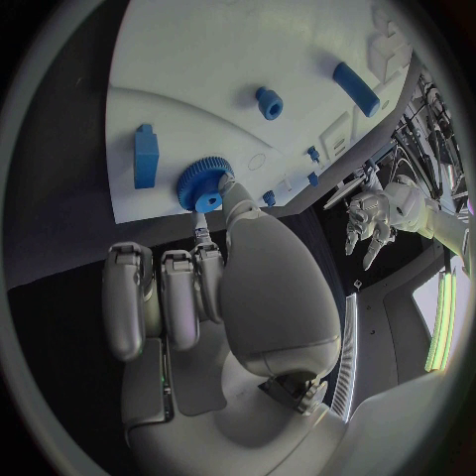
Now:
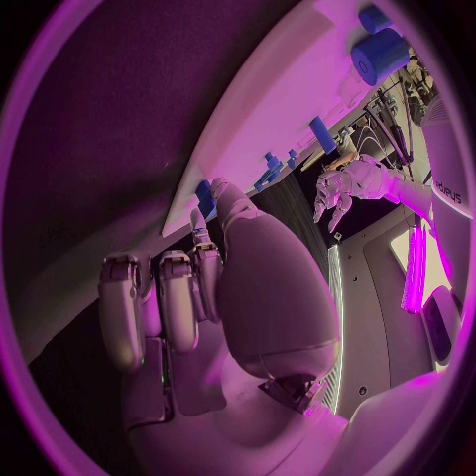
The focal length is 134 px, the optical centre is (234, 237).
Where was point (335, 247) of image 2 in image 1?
[354, 296]
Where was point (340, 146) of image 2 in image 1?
[366, 185]
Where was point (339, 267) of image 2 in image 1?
[356, 318]
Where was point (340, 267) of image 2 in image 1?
[357, 318]
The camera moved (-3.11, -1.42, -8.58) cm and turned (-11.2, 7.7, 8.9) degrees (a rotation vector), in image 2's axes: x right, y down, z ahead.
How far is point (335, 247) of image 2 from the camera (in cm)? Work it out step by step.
Same point in image 1: (354, 296)
Lens distortion: too large to triangulate
Estimated depth ≈ 243.4 cm
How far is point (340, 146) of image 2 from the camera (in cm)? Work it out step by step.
Same point in image 1: (366, 185)
Lens distortion: too large to triangulate
Estimated depth ≈ 112.4 cm
